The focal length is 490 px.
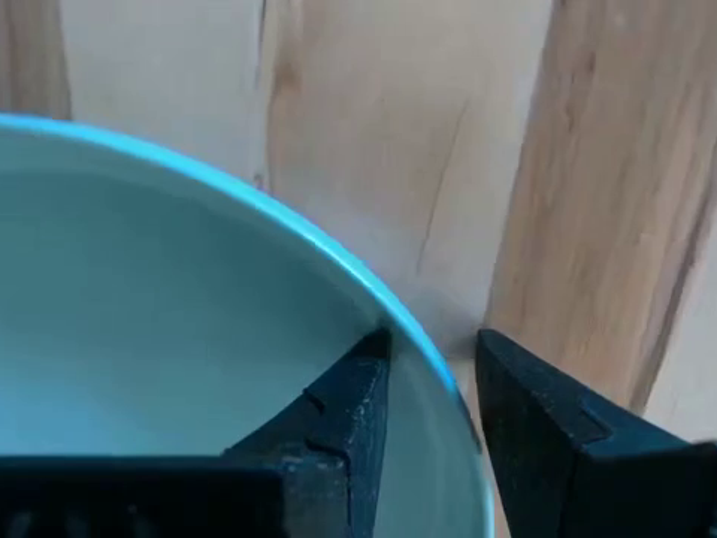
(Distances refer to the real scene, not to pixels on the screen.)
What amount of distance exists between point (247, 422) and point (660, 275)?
4.01 inches

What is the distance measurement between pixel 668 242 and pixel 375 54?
0.237 ft

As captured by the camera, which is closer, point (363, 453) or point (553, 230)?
point (363, 453)

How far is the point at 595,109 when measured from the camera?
91mm

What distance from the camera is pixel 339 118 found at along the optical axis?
0.095 m

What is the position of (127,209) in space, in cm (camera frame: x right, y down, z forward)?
(-4.7, -1.2, 10.0)

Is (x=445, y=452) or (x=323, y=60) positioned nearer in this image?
(x=323, y=60)

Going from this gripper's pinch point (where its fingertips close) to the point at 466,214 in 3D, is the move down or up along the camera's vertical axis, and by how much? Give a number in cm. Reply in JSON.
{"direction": "up", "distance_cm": 3.0}

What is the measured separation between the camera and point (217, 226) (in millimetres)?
100

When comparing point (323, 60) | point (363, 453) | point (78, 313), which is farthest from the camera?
point (78, 313)

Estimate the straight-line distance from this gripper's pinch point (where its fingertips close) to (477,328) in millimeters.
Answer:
13

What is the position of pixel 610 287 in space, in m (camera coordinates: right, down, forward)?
(0.056, 0.004, 0.104)

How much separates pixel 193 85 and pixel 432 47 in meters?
0.046

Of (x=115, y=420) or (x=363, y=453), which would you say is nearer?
(x=363, y=453)

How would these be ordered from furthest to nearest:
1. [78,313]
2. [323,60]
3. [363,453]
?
[78,313], [323,60], [363,453]

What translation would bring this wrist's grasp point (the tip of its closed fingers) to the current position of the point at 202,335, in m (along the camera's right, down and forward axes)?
(-0.052, -0.004, 0.003)

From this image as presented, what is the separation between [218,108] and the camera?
3.76 inches

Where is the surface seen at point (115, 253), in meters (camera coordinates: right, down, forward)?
(-0.051, -0.003, 0.105)

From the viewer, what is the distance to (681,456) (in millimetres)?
42

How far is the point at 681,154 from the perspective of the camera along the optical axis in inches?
3.64

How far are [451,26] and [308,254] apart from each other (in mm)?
51

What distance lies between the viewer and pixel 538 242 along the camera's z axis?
101mm

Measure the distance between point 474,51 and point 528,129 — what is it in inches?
0.71

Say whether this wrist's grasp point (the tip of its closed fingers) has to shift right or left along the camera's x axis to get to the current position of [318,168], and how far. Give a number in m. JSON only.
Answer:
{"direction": "left", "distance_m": 0.024}

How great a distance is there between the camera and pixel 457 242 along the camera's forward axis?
0.337 ft

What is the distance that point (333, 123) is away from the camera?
9.5 centimetres

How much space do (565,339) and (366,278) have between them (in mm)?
51
